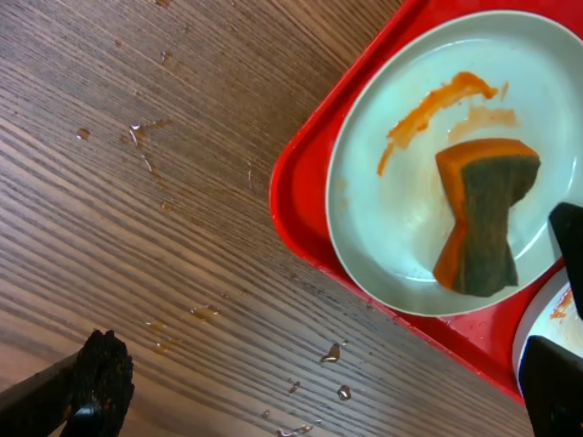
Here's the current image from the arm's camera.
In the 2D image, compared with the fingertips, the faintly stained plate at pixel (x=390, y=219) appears higher.
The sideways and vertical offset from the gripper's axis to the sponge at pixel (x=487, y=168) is 0.088 meters to the right and 0.004 meters up.
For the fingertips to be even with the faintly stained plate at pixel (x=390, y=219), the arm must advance 0.150 meters.
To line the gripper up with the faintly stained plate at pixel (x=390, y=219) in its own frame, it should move 0.041 meters to the right and 0.036 meters down.
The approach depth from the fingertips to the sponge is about 0.133 meters.
